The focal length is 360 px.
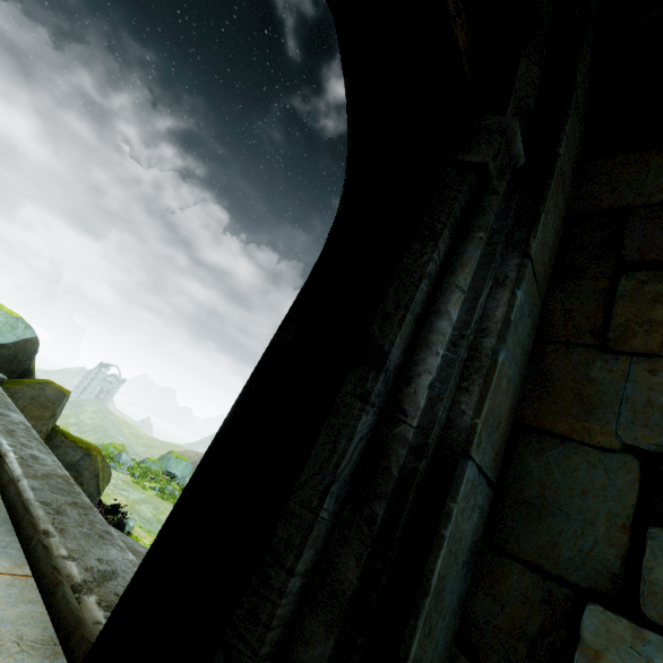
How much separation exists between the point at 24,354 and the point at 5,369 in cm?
81

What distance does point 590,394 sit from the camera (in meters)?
1.48

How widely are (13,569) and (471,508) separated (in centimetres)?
310

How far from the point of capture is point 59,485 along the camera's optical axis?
364 cm

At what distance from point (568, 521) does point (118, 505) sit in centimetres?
2306

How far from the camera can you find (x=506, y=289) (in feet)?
3.93

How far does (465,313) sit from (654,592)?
1.04 metres

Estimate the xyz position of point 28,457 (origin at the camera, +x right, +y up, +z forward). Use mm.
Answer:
(-3295, -1380, 4023)

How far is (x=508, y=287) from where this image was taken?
3.93 feet

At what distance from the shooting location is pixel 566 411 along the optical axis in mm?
1496

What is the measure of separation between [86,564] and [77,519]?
2.53 feet

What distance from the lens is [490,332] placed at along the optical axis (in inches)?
44.6

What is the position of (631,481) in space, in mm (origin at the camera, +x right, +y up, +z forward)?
(1076, -536, 1262)

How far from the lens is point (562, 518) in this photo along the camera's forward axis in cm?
131

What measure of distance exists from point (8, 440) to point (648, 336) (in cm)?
589

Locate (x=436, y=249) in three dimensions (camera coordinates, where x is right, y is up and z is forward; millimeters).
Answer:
(328, 254, 1120)

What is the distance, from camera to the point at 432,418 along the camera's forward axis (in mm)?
1010

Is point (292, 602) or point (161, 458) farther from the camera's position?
point (161, 458)

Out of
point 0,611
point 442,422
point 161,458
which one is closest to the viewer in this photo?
point 442,422

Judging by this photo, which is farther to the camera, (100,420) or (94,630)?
(100,420)

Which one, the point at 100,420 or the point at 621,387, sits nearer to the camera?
the point at 621,387

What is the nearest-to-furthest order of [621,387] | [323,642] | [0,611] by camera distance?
[323,642], [621,387], [0,611]

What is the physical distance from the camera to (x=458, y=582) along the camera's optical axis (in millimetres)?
1040
